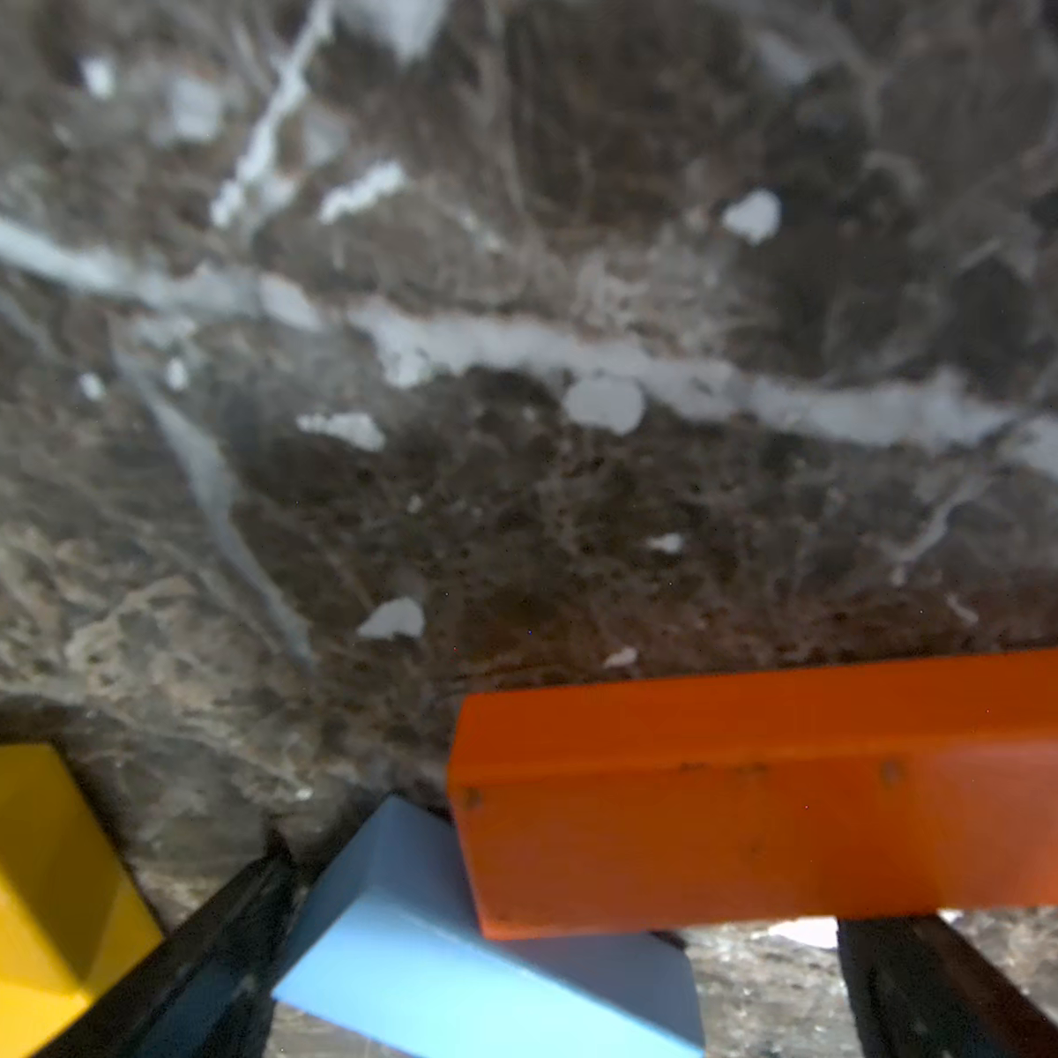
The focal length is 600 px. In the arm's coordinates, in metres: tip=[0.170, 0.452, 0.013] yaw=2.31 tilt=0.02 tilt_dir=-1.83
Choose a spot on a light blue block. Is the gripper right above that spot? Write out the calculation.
Light blue block: at (395, 967)
Spot straight below the gripper: (564, 878)
Gap right in the image ≈ -0.022 m
Gap up in the image ≈ 0.003 m
Image right, in the arm's axes = (cos(yaw), sin(yaw)) = (cos(2.31), sin(2.31)) = (-0.674, 0.739)
Image up, in the arm's axes = (-sin(yaw), cos(yaw)) = (-0.739, -0.674)
Move = gap right × image right + gap up × image up = -0.022 × (-0.674, 0.739) + 0.003 × (-0.739, -0.674) = (0.013, -0.018) m
New position = tip + move = (0.170, 0.452) + (0.013, -0.018) = (0.183, 0.434) m
Length of the move = √(0.013² + (-0.018)²) = 0.022 m
Lined up (within 0.02 m)? 0.022 ≥ 0.02, so no
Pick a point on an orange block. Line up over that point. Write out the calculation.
Orange block: at (1012, 780)
Spot straight below the gripper: (564, 878)
Gap right in the image ≈ 0.049 m
Gap up in the image ≈ 0.036 m
Image right, in the arm's axes = (cos(yaw), sin(yaw)) = (cos(2.31), sin(2.31)) = (-0.674, 0.739)
Image up, in the arm's axes = (-sin(yaw), cos(yaw)) = (-0.739, -0.674)
Move = gap right × image right + gap up × image up = 0.049 × (-0.674, 0.739) + 0.036 × (-0.739, -0.674) = (-0.060, 0.012) m
New position = tip + move = (0.170, 0.452) + (-0.060, 0.012) = (0.110, 0.464) m
Length of the move = √((-0.060)² + 0.012²) = 0.061 m
Lined up before the move (within 0.02 m)? 0.061 ≥ 0.02, so no
